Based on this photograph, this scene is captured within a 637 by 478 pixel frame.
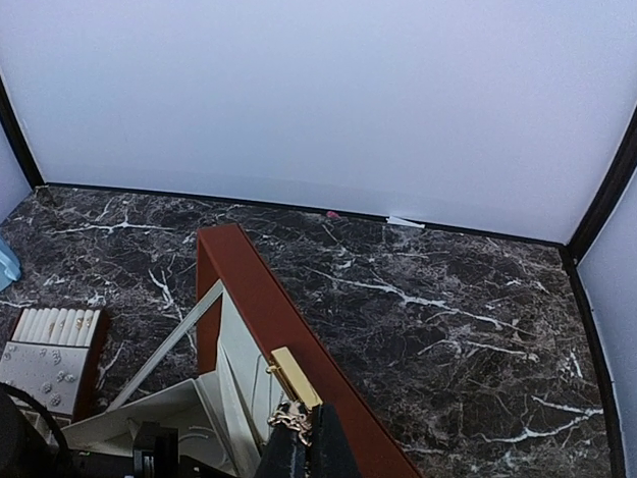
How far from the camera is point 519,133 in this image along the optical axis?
436mm

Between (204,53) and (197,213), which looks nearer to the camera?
(204,53)

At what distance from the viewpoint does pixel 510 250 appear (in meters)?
0.51

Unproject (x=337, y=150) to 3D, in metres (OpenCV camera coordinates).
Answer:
(0.030, -0.134, 0.517)

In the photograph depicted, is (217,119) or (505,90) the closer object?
(505,90)

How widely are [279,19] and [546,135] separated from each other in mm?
410

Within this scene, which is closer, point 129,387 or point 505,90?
point 129,387

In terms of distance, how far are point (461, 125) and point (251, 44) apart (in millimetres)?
313

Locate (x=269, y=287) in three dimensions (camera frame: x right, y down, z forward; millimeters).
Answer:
(-27, 27, 194)

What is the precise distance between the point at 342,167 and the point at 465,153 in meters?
0.19

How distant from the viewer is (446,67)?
1.311 ft

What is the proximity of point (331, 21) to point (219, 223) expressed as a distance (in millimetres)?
344

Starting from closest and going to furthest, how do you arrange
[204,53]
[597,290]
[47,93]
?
1. [204,53]
2. [597,290]
3. [47,93]

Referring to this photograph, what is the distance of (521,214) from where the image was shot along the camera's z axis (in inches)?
20.79

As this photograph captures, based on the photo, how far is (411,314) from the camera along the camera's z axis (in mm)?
424

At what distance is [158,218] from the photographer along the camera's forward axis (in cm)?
54.9

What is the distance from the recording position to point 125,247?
0.50 m

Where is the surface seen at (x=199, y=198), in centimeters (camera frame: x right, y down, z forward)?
(-21.2, -7.3, 59.5)

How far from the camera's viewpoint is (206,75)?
462 millimetres

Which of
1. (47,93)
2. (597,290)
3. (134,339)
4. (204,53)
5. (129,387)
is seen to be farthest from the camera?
(47,93)

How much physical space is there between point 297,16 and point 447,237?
0.39m

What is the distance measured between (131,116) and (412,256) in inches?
20.45

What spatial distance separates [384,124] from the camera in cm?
47.5
